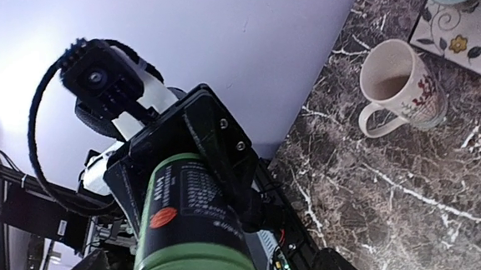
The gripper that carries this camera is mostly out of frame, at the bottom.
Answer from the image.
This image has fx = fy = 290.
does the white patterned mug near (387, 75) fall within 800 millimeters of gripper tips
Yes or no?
yes
